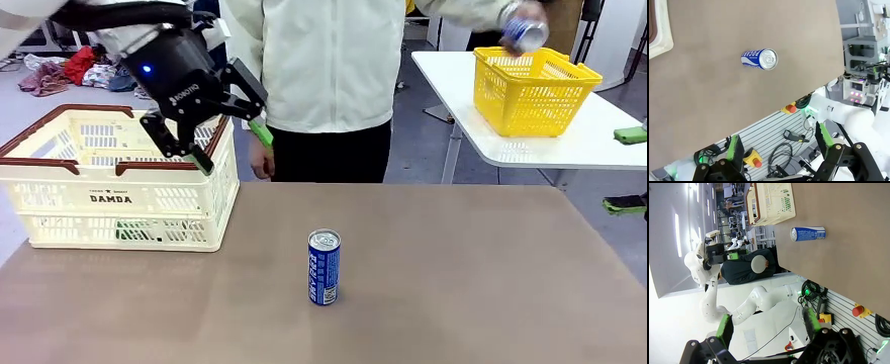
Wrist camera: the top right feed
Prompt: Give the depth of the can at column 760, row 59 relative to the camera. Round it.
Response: Maybe 0.31 m.

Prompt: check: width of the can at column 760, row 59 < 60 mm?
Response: yes

